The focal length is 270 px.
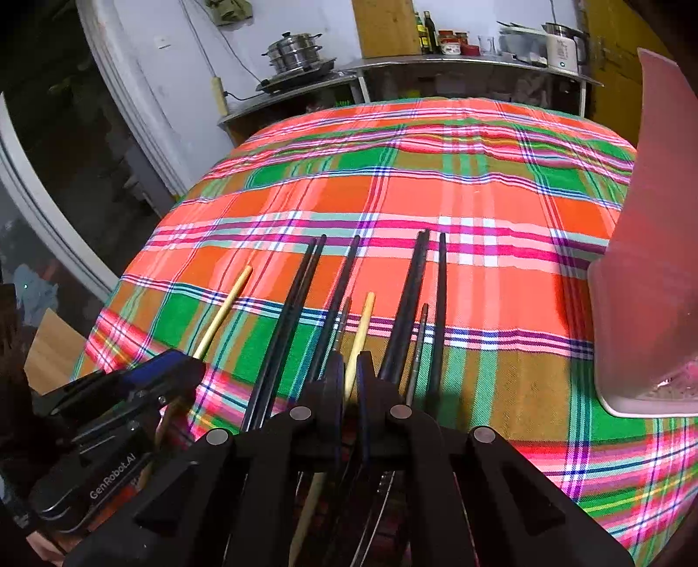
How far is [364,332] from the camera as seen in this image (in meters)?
0.14

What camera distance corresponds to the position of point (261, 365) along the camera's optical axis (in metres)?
0.14

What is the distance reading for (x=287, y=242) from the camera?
0.650ft

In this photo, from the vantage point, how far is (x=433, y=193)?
0.19m

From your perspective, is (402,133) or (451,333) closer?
(451,333)

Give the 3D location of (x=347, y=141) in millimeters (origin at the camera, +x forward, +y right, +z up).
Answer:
(282, 2, 179)

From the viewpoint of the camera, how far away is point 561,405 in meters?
0.09

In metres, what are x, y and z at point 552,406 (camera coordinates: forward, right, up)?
(0.087, 0.093, -0.052)

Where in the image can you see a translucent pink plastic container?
[650, 262]

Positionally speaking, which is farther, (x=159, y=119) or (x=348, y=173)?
(x=159, y=119)

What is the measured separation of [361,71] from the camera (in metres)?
0.82

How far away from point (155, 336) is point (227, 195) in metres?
0.18

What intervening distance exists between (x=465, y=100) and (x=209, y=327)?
48.0 cm

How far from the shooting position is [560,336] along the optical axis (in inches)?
4.08

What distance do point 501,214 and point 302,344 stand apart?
157 millimetres

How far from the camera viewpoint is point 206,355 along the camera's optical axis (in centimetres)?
15.9

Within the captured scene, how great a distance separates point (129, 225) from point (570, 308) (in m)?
3.40
